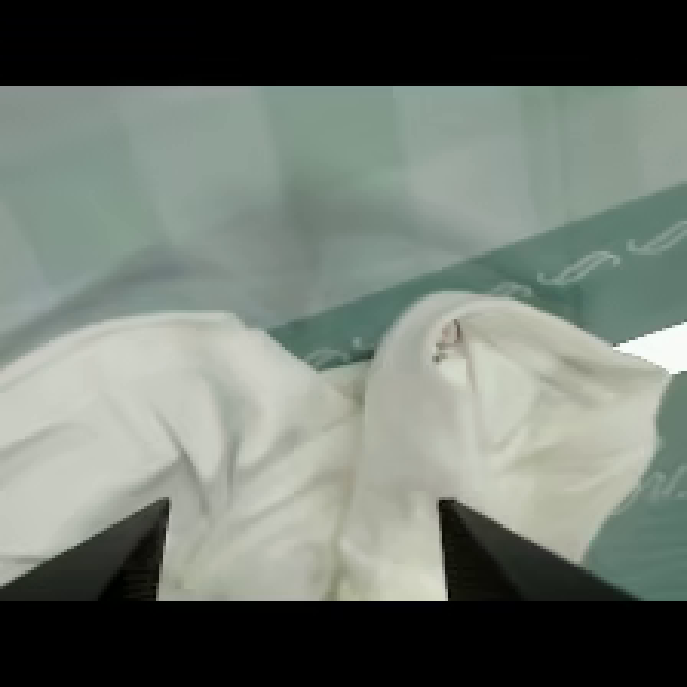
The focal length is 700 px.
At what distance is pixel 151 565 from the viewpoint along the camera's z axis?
178mm

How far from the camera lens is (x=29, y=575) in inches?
5.56

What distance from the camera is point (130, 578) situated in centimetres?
16.1

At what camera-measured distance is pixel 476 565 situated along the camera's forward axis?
16.7cm

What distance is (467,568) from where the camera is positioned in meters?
0.17

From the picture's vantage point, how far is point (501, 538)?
0.543ft

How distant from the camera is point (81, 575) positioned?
14.1cm

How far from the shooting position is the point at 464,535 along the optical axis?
17.4 centimetres
